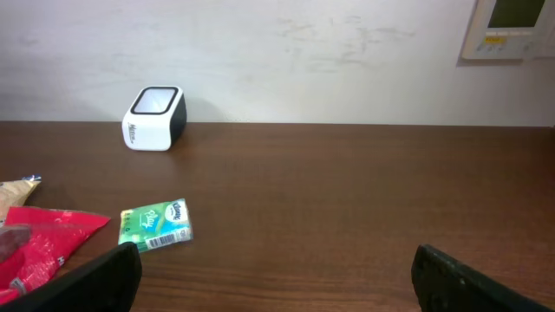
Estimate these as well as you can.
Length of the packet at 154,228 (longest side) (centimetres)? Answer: Approx. 7.4 centimetres
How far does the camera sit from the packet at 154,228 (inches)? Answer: Approx. 12.2 inches
